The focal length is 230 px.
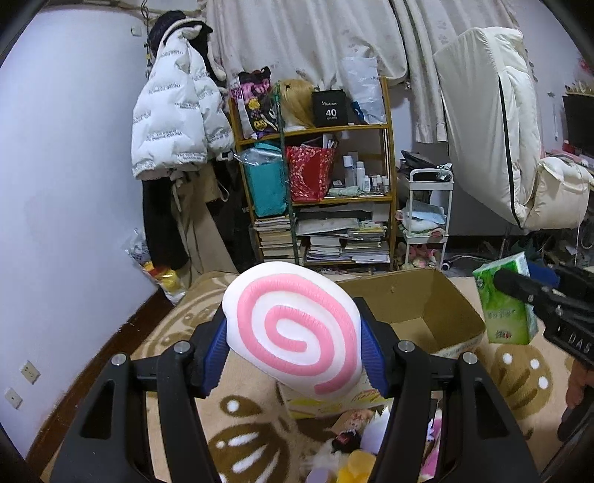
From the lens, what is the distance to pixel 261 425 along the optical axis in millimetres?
222

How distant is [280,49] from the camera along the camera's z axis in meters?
0.869

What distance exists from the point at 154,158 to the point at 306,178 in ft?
2.065

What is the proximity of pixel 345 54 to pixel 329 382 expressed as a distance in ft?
3.937

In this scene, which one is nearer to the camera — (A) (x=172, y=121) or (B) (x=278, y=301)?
(B) (x=278, y=301)

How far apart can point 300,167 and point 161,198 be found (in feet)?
2.081

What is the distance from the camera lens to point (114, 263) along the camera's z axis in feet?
2.838

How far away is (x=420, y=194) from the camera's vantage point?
39.07 inches

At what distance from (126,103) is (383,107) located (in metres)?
1.302

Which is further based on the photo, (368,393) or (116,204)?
(116,204)

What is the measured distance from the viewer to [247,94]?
0.805 meters

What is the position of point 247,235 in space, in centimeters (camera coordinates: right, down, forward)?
(-24.1, -3.7, 118.9)

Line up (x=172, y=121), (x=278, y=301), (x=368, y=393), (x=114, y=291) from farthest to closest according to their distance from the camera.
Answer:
1. (x=114, y=291)
2. (x=172, y=121)
3. (x=368, y=393)
4. (x=278, y=301)

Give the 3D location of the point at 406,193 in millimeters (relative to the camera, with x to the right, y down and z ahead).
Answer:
(536, -237, 981)

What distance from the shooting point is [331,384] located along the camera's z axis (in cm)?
8.9

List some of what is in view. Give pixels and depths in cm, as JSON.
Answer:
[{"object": "pink spiral", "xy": [293, 327], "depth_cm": 9.5}, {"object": "beige patterned blanket", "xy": [241, 427], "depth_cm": 22.0}, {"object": "cluttered wooden shelf", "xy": [316, 167], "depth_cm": 95.1}, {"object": "white cart", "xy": [426, 222], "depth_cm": 82.6}, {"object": "open cardboard box", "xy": [445, 297], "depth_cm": 27.5}]

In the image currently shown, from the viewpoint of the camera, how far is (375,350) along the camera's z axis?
0.251ft

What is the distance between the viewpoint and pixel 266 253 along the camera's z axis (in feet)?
3.824
